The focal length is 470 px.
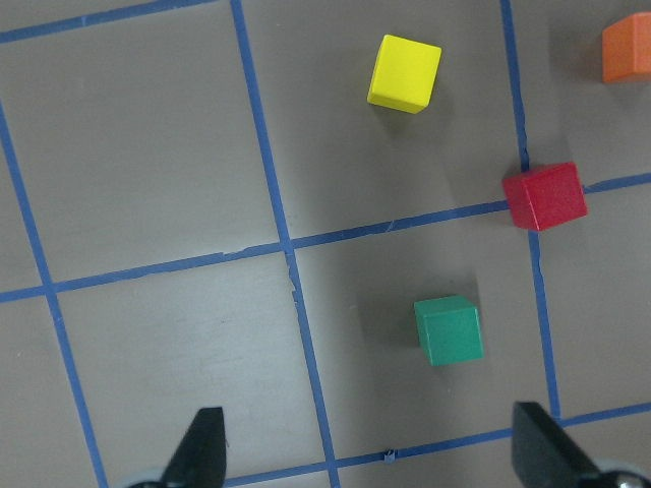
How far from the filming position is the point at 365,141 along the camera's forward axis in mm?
448

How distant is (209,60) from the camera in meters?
0.43

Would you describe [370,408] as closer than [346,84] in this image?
No

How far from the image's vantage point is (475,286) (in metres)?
0.47

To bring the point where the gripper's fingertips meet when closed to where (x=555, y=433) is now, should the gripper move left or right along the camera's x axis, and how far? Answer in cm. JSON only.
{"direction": "right", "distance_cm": 4.7}

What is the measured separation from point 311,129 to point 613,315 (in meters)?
0.36

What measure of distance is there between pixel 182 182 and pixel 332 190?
14.3 cm

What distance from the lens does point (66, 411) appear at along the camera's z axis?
48.0 cm

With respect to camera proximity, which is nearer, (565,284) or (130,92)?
(130,92)

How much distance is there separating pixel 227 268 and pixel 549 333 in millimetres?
331

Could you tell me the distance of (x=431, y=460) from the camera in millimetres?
496

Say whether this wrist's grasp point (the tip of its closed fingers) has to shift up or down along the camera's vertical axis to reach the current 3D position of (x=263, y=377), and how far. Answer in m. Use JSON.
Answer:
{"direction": "down", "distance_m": 0.077}

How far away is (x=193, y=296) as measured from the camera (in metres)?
0.47

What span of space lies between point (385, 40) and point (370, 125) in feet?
0.26

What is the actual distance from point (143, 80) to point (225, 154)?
9.9 centimetres

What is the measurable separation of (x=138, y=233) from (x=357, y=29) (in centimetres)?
28.2

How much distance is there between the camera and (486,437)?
494 mm

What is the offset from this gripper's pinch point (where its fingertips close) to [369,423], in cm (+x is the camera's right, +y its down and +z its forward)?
(3.1, 12.7, 32.9)

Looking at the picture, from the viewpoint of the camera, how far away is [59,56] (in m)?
0.43

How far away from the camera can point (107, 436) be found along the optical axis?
1.592 feet

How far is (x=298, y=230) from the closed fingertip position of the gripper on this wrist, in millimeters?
310

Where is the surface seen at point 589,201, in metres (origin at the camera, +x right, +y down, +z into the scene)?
(0.256, -0.043, 0.462)

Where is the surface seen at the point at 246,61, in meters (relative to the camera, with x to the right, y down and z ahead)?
(-0.075, -0.170, 0.436)

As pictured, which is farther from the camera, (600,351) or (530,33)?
(600,351)

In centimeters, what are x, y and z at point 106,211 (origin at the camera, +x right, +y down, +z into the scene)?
(-21.3, -3.3, 45.3)
